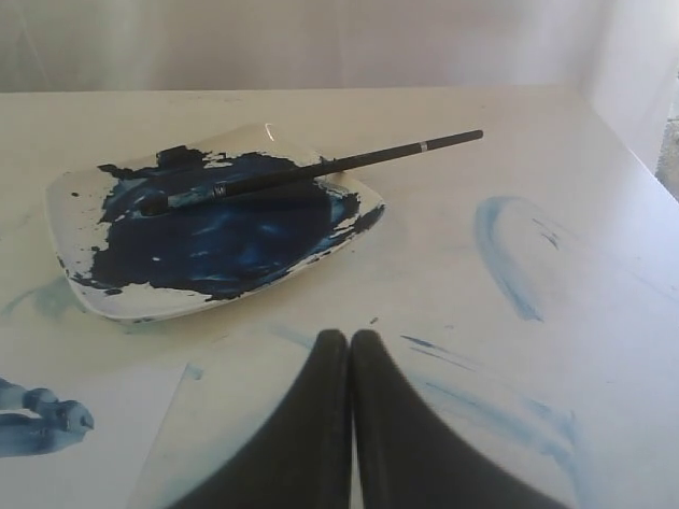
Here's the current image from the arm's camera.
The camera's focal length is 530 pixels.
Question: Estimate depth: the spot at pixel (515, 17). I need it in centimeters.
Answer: Roughly 70.6 cm.

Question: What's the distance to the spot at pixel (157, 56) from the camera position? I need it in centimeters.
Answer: About 76.9 cm.

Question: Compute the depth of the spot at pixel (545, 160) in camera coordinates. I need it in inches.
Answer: 20.5 in from the camera.

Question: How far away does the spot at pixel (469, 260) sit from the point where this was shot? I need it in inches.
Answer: Approximately 15.8 in.

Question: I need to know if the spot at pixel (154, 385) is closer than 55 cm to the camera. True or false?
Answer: true

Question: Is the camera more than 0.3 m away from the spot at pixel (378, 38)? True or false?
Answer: true

